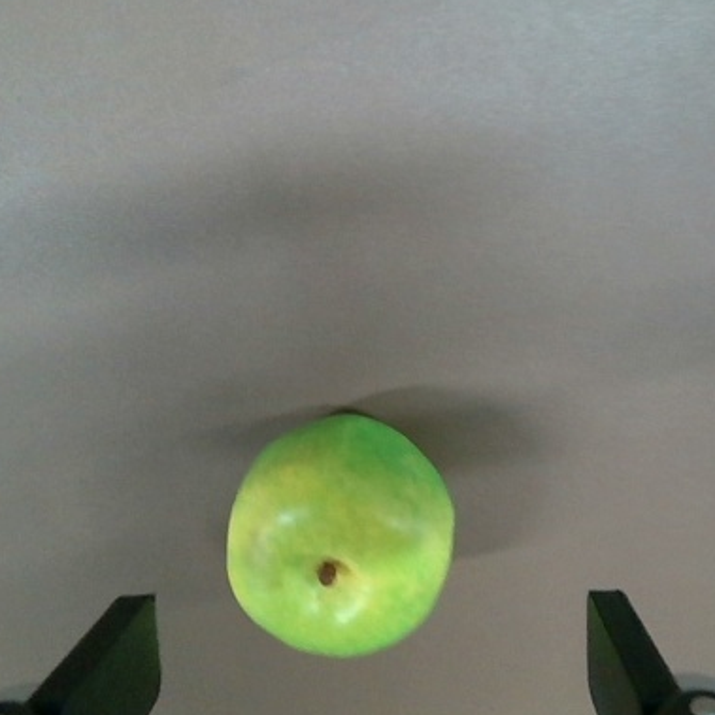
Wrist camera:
width of the apple	3 inches.
